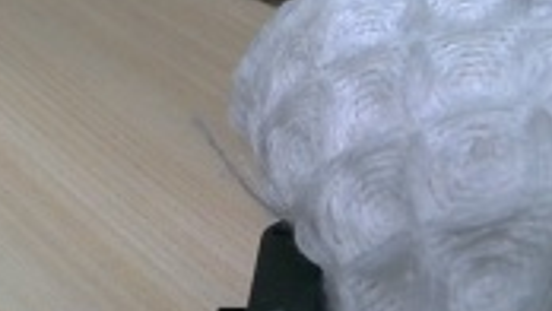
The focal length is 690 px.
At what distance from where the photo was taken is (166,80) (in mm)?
205

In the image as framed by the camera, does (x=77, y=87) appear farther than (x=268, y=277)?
Yes

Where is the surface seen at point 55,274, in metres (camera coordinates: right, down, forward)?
(-0.053, 0.029, 0.167)

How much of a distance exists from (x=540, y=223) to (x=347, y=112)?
26 millimetres

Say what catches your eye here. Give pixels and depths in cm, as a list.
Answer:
- white quilted cloth (486, 201): 7.1 cm

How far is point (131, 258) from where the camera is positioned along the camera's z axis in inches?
6.67

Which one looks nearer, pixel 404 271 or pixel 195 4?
pixel 404 271

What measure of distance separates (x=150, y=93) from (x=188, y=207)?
0.04m

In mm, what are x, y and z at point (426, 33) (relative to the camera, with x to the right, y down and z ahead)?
(18, -14, 83)

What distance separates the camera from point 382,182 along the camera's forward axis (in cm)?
7.8

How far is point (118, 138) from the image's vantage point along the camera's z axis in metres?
0.19

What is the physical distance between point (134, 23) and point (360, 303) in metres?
0.16

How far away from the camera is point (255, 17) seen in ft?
0.72

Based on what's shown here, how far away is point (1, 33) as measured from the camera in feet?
0.71

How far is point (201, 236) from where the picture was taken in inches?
6.80

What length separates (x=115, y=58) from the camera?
0.692 feet

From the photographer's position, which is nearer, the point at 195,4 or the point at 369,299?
the point at 369,299

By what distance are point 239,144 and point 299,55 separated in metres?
0.10
